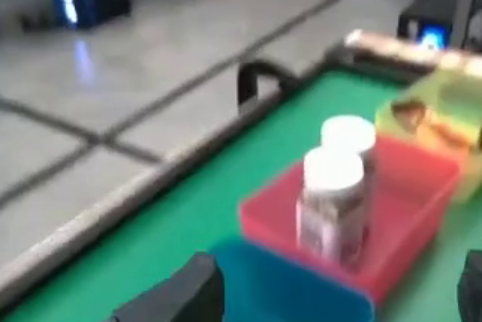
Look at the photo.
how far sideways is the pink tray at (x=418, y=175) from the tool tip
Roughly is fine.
right 0.12 m
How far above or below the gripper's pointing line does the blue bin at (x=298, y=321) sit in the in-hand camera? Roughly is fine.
down 0.18 m
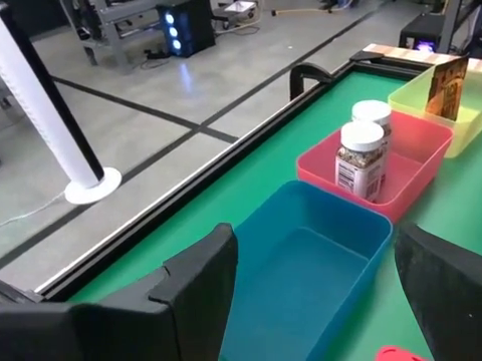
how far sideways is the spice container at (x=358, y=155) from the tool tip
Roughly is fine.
right 0.07 m
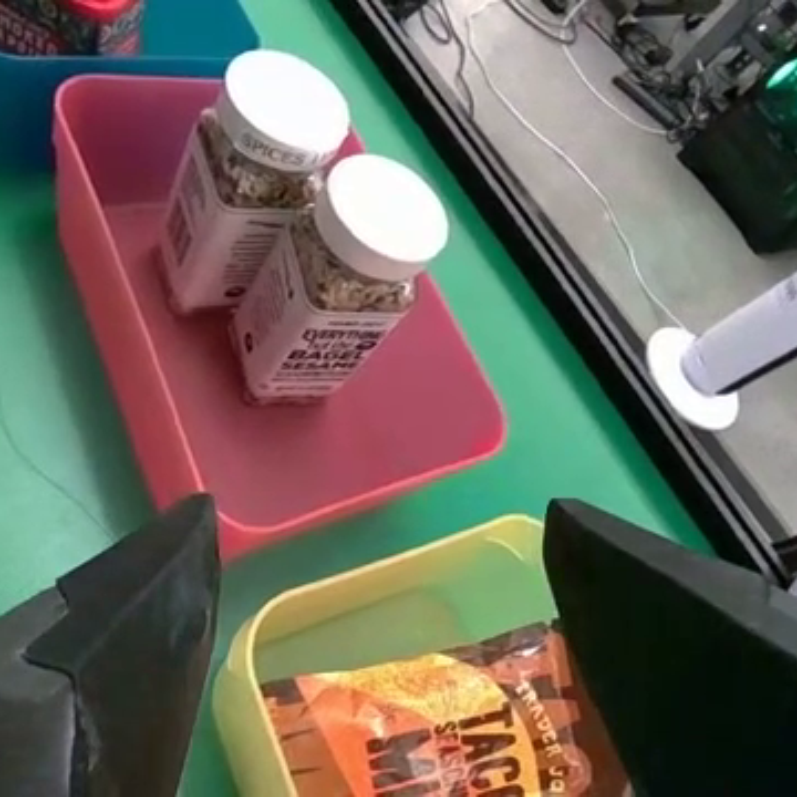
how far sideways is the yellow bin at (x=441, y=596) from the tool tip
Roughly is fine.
right 0.04 m
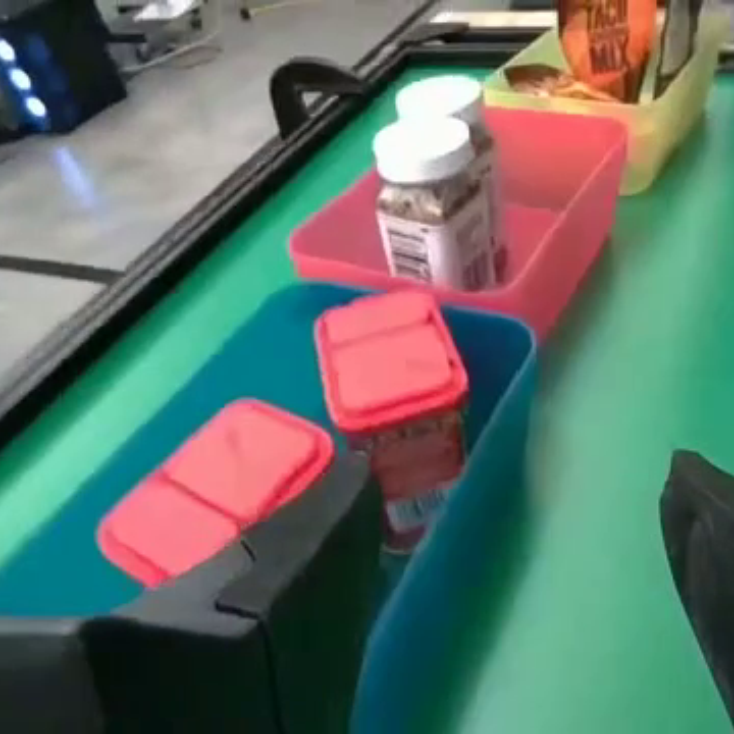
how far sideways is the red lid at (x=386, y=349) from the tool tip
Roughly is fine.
left 0.04 m
